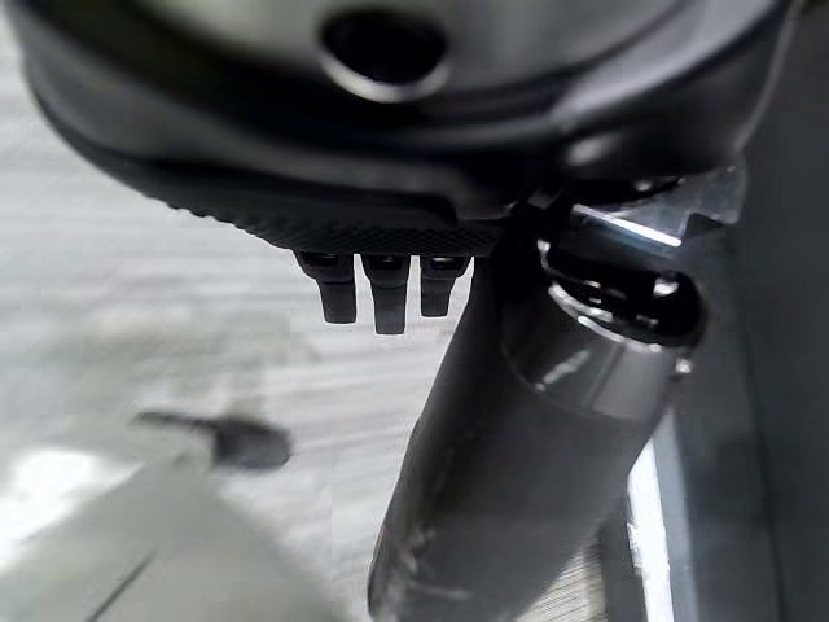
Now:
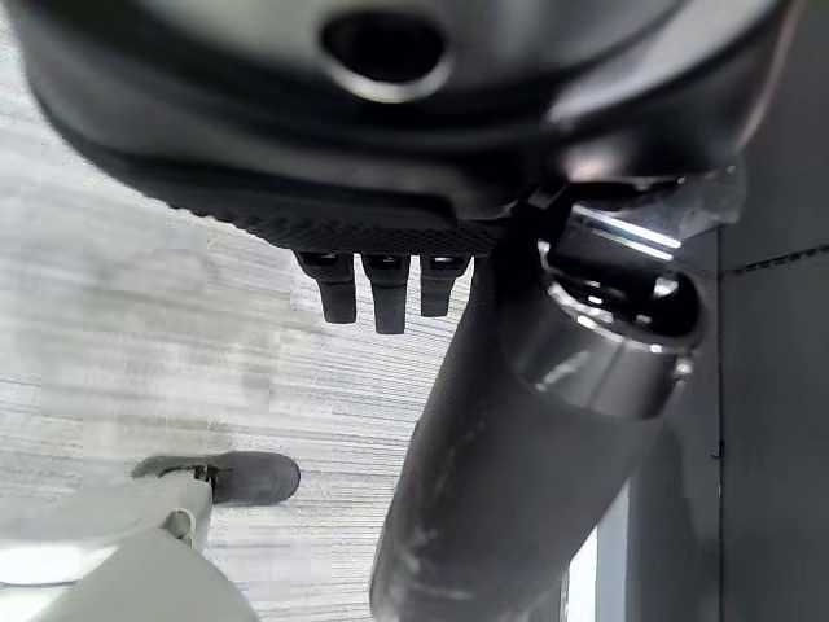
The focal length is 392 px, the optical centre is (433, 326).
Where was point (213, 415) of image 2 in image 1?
[278, 295]
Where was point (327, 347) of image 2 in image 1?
hidden
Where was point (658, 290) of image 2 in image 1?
on the gripper
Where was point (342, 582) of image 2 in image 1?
hidden
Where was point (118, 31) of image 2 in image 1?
on the gripper
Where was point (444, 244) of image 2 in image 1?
on the gripper
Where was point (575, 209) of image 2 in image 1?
on the gripper
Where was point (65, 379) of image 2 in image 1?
[142, 280]
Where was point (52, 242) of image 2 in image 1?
hidden
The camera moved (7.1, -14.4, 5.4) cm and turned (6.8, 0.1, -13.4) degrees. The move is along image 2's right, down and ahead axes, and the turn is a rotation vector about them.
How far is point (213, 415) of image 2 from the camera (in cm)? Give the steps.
Match in image 1: (278, 295)
Lens distortion: small
With the camera's turn undone = (278, 295) rotated by (-6.8, -0.1, 13.4) degrees = (284, 306)
Parallax in y = 306 − 415 = -109 px
Pixels from centre = 306 − 326 = -20 px
Depth = (focal length × move down − pixels from centre × move ahead) ÷ parallax = (392 × (-14.4) − (-20) × 5.4) ÷ (-109) = (-5644.8 − (-108)) ÷ (-109) = -5536.8 ÷ (-109) = 50.8 cm
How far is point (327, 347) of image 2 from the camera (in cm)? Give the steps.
Match in image 1: hidden, so can't triangulate
Depth ≈ 57.5 cm
